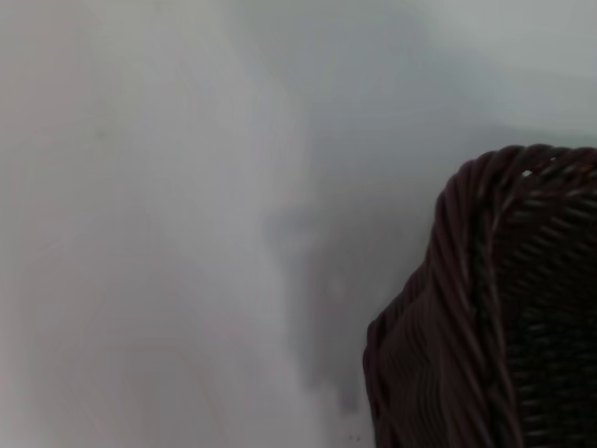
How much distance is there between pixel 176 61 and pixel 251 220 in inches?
3.45

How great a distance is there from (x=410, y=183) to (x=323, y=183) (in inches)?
1.85

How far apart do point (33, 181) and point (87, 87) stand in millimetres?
51

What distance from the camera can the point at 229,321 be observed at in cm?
30.0

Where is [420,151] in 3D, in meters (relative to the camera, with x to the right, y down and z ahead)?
(0.065, -0.039, 0.349)

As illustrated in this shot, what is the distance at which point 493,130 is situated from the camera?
0.365 m

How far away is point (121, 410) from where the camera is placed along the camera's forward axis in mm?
280

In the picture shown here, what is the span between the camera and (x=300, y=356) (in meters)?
0.304

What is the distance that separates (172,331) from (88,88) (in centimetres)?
12.0

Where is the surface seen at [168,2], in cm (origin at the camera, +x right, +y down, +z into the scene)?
(-6.5, -11.1, 33.3)

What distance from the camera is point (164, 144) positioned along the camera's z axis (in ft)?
1.029

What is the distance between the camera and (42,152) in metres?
0.300

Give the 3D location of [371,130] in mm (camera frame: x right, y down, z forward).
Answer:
(38, -49, 345)

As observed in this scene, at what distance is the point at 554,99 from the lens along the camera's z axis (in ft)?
1.251

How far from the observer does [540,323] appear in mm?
330

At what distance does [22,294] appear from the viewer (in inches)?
11.15

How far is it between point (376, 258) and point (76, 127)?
15.5 cm

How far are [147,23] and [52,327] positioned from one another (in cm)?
15.2
